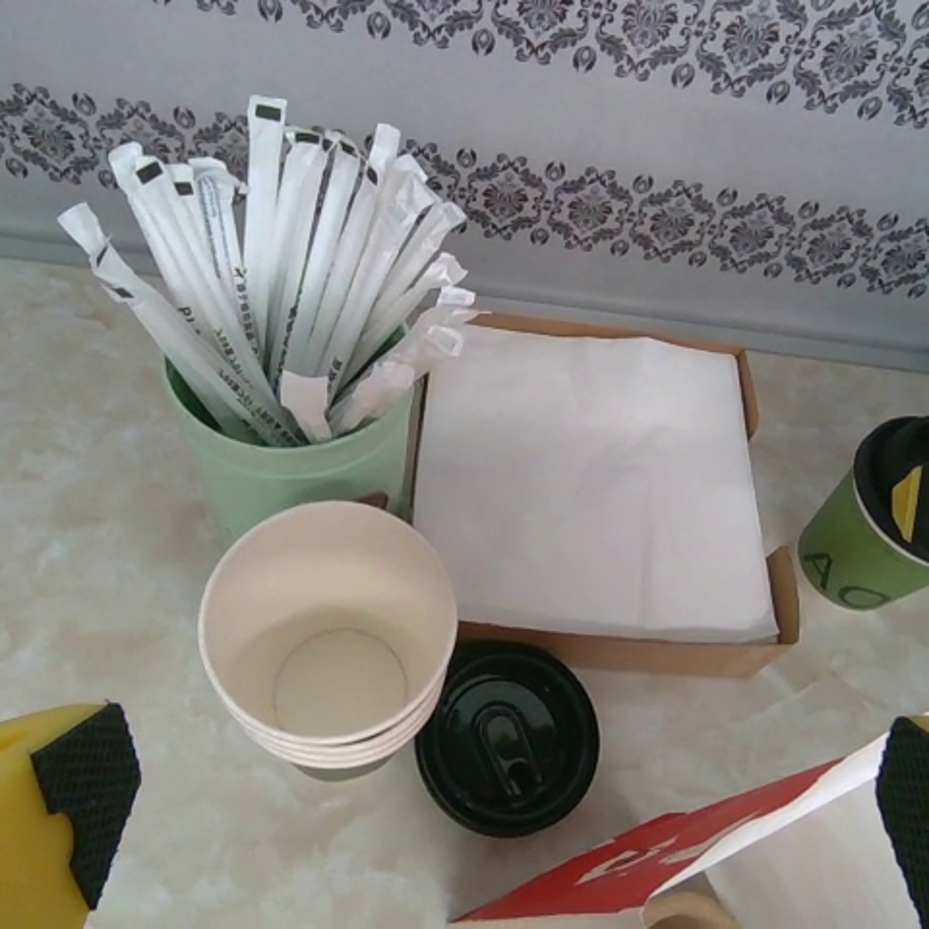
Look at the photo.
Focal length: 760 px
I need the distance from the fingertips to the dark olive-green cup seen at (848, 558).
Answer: I'd put it at 37.6 cm.
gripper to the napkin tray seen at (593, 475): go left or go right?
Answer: From what I can see, right.
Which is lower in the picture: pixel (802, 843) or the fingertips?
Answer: In the picture, pixel (802, 843) appears lower than the fingertips.
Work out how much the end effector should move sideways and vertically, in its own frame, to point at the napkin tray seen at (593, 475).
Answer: The gripper should go 5.0 cm right and 12.6 cm down.
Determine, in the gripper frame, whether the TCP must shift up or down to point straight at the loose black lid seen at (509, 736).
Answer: Move the gripper down.
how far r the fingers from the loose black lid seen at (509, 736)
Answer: The gap is 30.8 cm.
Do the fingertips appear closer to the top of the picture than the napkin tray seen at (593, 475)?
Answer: No.
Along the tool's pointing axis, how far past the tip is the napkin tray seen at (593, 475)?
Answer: Approximately 33.1 cm.
